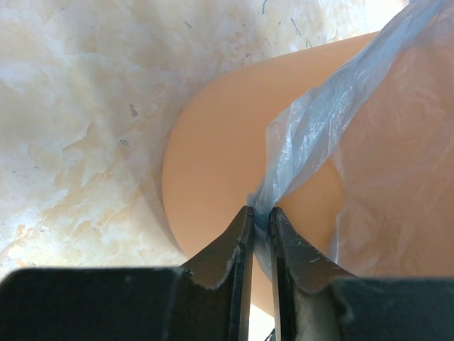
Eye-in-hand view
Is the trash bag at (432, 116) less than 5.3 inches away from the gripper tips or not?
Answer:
yes
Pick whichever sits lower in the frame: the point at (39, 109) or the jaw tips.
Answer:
the jaw tips
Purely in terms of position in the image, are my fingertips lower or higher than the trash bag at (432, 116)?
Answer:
lower
